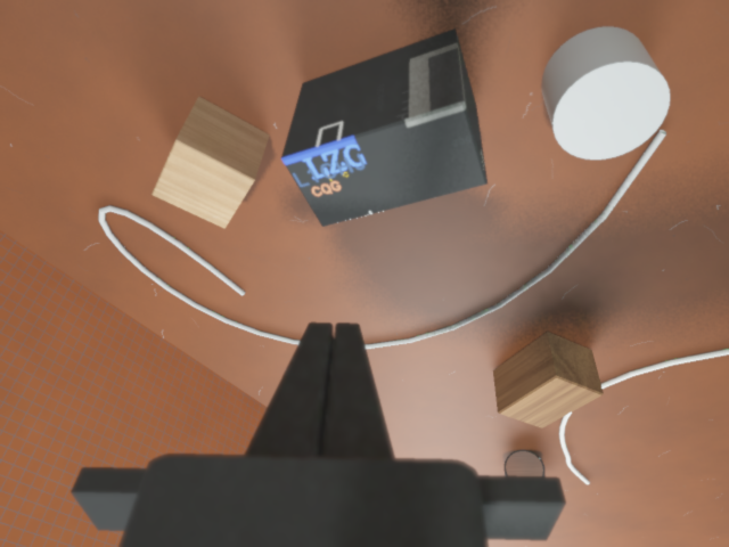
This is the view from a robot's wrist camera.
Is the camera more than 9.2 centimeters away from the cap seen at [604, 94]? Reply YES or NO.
YES
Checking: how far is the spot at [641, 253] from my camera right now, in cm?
28.2 centimeters
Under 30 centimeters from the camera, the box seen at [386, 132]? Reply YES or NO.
YES
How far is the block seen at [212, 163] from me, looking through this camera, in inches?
8.5 inches
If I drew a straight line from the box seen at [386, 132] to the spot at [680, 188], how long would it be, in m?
0.158 meters
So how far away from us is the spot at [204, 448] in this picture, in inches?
28.2 inches
